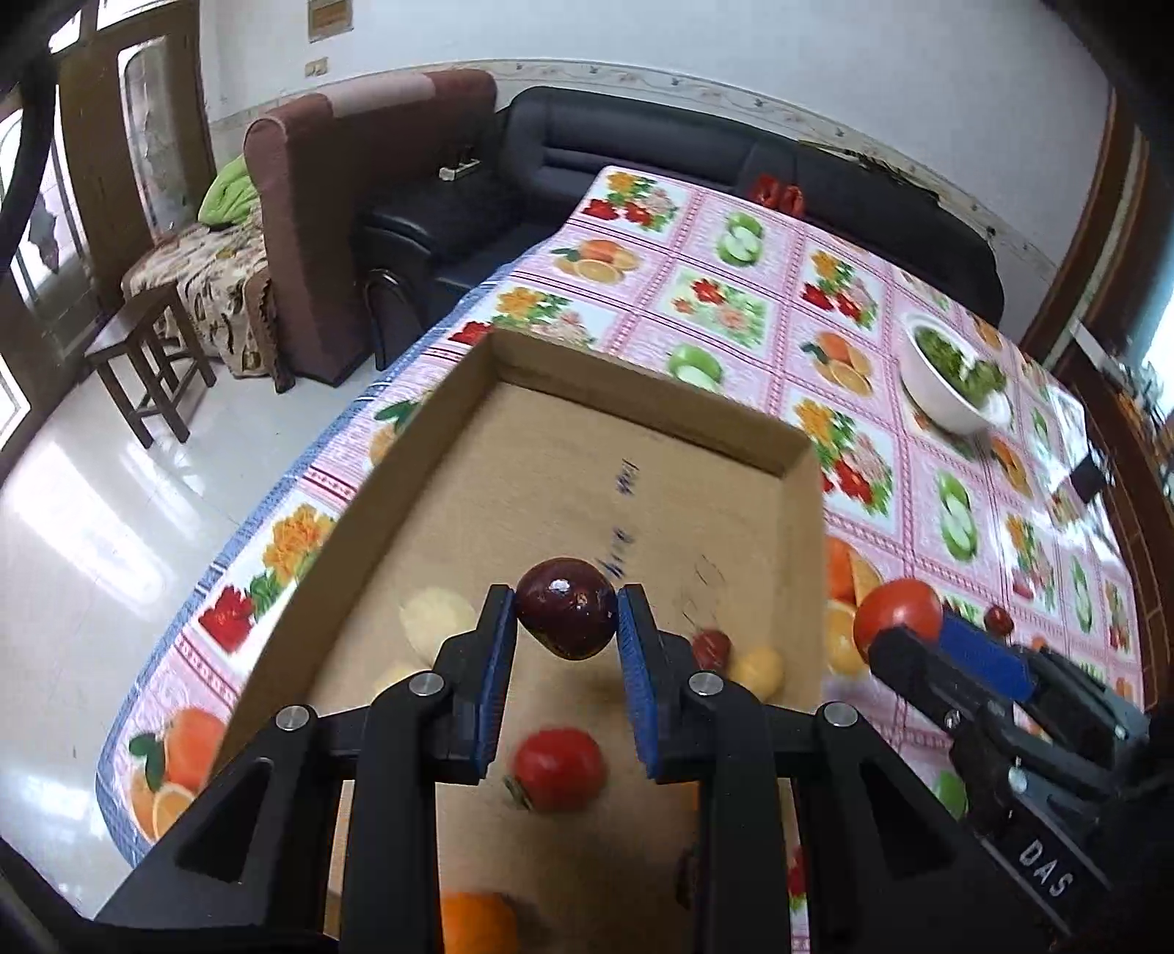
the dark plum near [566, 617] width across - 3 centimeters.
which nearer the red fruit near [560, 769] vs the cardboard tray near [646, 397] - The red fruit.
distance between the cardboard tray near [646, 397] and the red fruit near [560, 769] - 20 centimeters.
